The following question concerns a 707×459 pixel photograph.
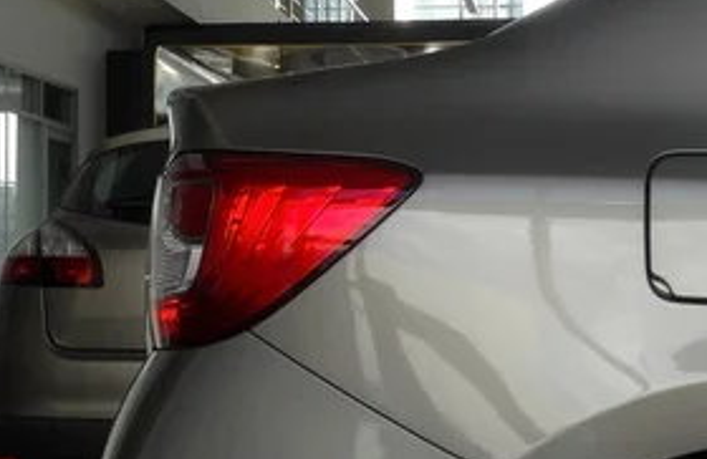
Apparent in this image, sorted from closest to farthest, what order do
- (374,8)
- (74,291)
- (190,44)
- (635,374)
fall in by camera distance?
(635,374) < (74,291) < (190,44) < (374,8)

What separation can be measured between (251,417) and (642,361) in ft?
1.35

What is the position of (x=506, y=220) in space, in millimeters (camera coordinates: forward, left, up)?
(1577, -163, 9)

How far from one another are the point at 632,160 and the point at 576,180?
0.07 metres

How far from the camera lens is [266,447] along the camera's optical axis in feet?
5.15

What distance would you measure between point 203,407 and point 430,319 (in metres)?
0.26

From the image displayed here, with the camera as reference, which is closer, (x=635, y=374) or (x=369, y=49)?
(x=635, y=374)

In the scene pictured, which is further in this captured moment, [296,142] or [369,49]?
[369,49]

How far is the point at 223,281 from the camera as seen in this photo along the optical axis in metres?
1.62

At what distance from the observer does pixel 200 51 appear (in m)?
16.0

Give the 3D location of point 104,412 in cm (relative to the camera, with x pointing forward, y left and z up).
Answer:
(439, 71, -53)

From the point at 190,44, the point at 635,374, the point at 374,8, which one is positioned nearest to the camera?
the point at 635,374

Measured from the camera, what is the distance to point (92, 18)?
49.4 feet

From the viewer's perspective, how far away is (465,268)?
5.14ft

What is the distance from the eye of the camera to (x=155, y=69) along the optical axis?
15.3 metres

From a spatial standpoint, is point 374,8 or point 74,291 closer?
point 74,291

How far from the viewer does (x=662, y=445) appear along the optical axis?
154 cm

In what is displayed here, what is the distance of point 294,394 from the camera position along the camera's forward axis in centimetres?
157

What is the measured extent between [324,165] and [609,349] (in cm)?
37

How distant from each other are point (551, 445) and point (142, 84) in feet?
45.8

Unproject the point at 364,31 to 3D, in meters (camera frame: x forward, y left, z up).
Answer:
(15.96, -0.12, 2.14)

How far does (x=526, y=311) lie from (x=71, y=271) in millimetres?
3134

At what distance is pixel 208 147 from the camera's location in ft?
5.56
